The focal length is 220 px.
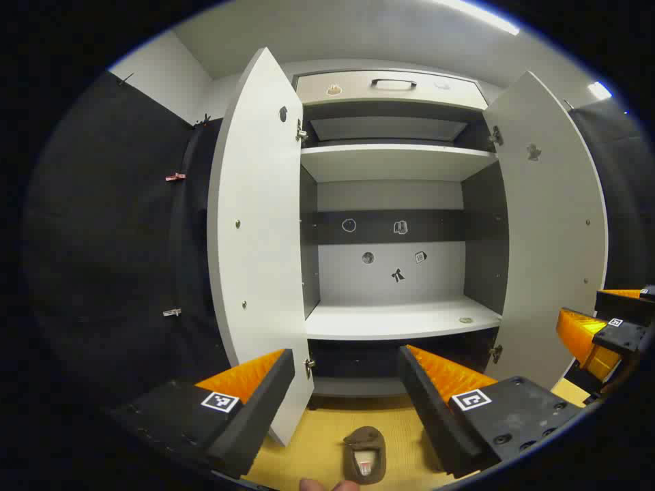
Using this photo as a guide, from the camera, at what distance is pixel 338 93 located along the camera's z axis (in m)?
0.43

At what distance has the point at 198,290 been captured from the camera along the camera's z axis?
0.89 m

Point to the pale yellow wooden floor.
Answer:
(311, 443)

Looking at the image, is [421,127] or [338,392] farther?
[421,127]

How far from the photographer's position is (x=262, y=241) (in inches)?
11.28

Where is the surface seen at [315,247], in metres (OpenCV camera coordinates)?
(-0.038, 0.006, 0.679)

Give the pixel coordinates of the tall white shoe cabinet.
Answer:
(394,204)

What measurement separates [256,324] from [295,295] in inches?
6.31

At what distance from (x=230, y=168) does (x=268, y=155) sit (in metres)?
0.11

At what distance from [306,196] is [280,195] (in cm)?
22.2

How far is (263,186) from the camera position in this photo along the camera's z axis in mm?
286

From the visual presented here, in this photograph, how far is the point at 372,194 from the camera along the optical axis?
2.262 ft

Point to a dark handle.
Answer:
(394,81)

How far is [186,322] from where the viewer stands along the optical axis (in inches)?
32.60

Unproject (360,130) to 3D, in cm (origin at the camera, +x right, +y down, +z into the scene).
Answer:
(10.1, -43.1, 62.0)

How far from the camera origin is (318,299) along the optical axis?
2.284 ft

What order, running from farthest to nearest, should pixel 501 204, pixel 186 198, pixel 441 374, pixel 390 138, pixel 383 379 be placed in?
pixel 186 198 → pixel 390 138 → pixel 383 379 → pixel 501 204 → pixel 441 374

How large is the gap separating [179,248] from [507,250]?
3.973ft

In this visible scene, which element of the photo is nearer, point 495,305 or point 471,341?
point 495,305

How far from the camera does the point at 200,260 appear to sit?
91.0cm
